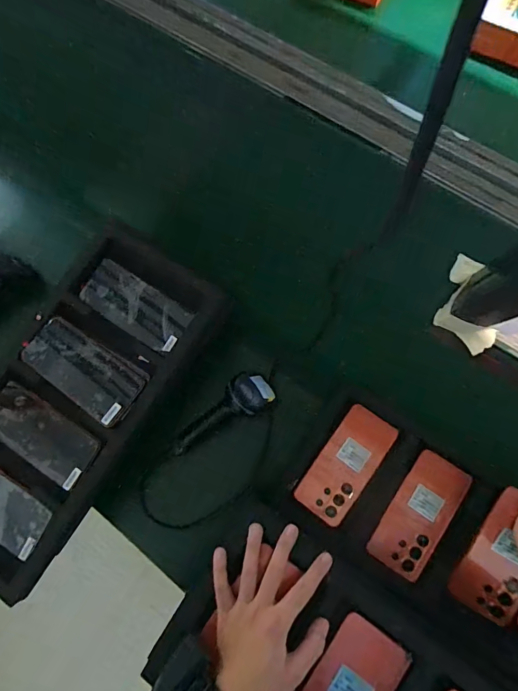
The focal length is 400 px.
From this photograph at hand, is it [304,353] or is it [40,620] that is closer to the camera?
[304,353]

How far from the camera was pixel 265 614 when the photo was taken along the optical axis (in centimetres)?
42.4

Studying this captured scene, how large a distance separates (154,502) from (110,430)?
13.5cm

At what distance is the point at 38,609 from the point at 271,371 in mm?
1348

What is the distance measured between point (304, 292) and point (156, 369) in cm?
25.9

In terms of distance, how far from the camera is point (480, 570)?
536 millimetres

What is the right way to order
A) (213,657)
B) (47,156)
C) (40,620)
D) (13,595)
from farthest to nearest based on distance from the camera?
(40,620)
(47,156)
(13,595)
(213,657)

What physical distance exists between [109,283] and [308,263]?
306 millimetres

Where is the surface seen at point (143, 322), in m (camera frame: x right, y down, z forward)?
(-0.173, -0.035, 0.586)

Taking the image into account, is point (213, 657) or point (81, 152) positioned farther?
point (81, 152)

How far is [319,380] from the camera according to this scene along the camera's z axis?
0.637 m

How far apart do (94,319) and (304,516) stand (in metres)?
0.430

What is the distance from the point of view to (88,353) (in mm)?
567

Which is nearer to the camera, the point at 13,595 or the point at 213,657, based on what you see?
the point at 213,657

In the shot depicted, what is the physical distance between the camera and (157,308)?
1.915 ft

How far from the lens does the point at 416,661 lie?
0.435 meters

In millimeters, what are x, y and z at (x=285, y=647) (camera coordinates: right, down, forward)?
(27, 309, 408)

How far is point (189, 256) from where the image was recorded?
0.585 m

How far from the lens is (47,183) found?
79.9 cm

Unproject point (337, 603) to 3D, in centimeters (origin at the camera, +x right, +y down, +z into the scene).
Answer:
(8.7, 28.8, 44.6)

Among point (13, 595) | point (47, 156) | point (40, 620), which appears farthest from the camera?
point (40, 620)

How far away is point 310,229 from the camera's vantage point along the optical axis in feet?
1.980

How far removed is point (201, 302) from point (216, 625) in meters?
0.398
